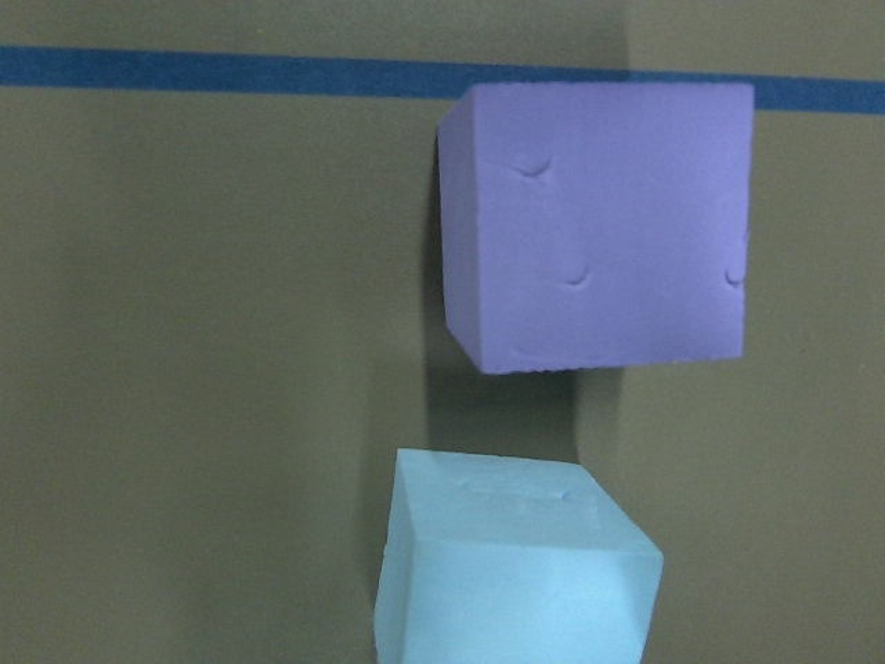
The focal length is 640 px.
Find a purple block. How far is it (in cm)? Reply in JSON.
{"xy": [598, 222], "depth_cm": 13.5}
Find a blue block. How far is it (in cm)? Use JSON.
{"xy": [512, 567], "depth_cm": 13.3}
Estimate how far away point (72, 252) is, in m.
0.177
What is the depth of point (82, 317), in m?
0.181
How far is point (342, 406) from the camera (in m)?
0.196
